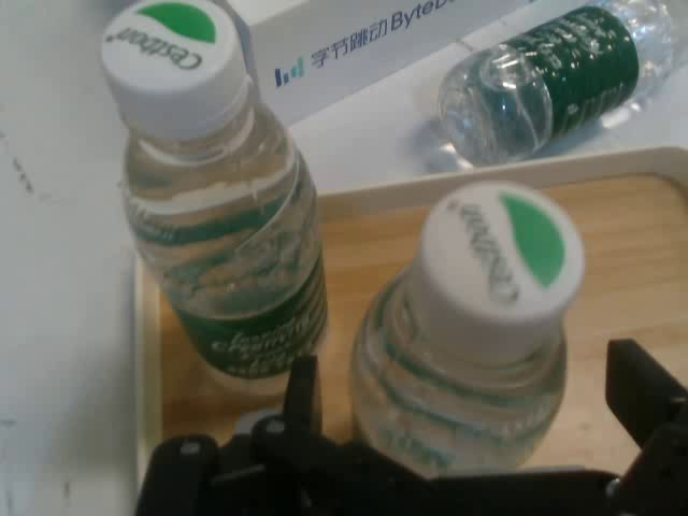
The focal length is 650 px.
> distance from camera to point (259,213)? Give it in centimetres.
18.7cm
> Distance of point (86,303) from the lens? Give it in centimetres.
33.0cm
> Estimate how far point (86,303) lies from point (259,213) in the physical scene. Give it in centimetres.
18.1cm
> Quick one: depth of point (631,72)? Give it in centimetres.
35.5cm
> At what distance from the camera does point (89,318) appear? Give it in centimetres.
32.6cm
> What's the distance from my viewpoint to point (47,36)? Give it in centimetres.
41.9cm
